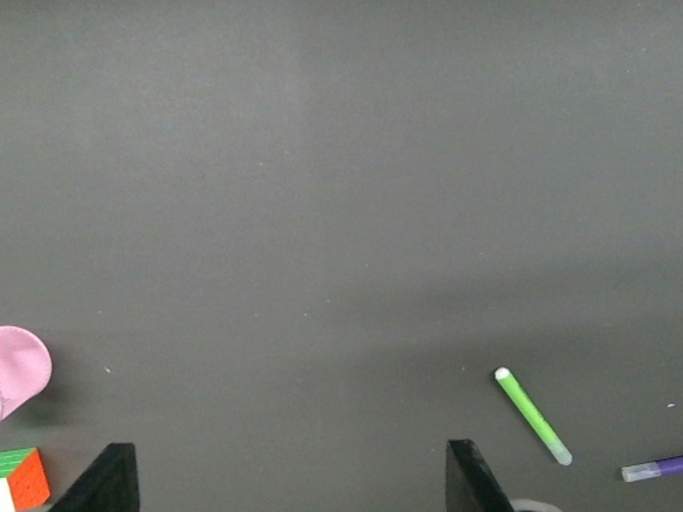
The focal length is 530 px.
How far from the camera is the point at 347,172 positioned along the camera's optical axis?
519 millimetres

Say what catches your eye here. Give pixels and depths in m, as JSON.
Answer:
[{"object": "puzzle cube", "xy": [0, 492], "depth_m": 0.500}, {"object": "pink cup", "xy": [11, 355], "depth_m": 0.493}]

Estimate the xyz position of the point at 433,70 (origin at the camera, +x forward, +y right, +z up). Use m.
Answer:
(0.507, 0.087, 0.175)

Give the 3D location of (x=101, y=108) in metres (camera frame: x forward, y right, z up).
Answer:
(0.502, -0.229, 0.141)

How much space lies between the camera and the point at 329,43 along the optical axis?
1.641 ft

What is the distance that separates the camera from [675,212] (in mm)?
537

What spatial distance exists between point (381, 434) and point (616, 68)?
1.420 ft

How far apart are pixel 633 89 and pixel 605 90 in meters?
0.026

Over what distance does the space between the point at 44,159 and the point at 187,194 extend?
0.143 m

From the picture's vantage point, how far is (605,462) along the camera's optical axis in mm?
578

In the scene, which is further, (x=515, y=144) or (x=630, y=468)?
(x=630, y=468)

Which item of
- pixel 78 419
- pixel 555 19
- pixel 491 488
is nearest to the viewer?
pixel 491 488

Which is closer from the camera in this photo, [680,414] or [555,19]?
[555,19]

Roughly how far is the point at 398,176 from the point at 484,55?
138 mm

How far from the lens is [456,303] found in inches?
21.42

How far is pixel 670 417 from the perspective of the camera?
0.572 metres

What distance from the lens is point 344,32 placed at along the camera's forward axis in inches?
19.65

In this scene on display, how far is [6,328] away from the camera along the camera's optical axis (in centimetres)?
53.1
